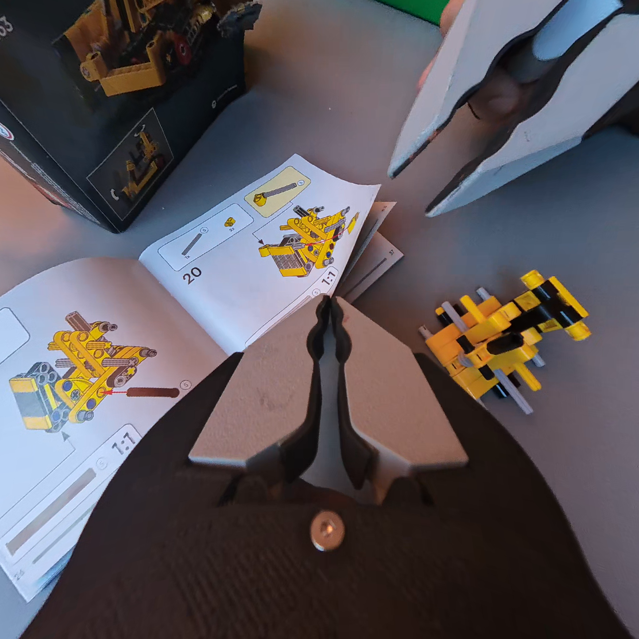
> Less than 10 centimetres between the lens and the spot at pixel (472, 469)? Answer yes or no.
Yes
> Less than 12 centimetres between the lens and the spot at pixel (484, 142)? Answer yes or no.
No
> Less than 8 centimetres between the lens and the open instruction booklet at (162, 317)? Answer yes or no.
No
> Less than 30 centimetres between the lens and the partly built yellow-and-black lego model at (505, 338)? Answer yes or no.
Yes
